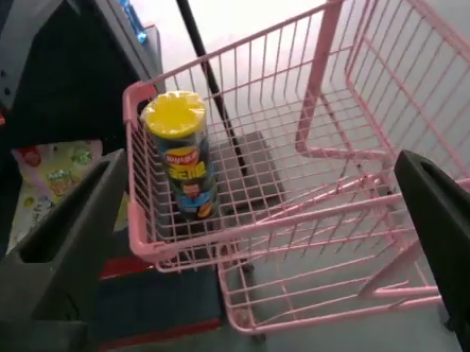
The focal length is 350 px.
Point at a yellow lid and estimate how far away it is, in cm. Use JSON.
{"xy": [176, 111], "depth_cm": 39.4}
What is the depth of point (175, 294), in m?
0.99
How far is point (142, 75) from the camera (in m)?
0.72
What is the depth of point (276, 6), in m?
1.93
